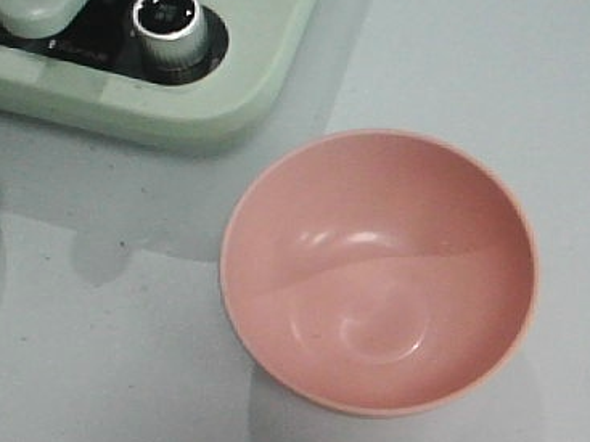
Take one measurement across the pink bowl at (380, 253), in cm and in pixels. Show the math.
True span ≈ 13.4 cm
Edge pixels: (221, 273), (536, 273)
Span in pixels = 536 − 221 = 315 px
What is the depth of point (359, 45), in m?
0.45
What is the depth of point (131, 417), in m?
0.37
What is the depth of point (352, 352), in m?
0.38
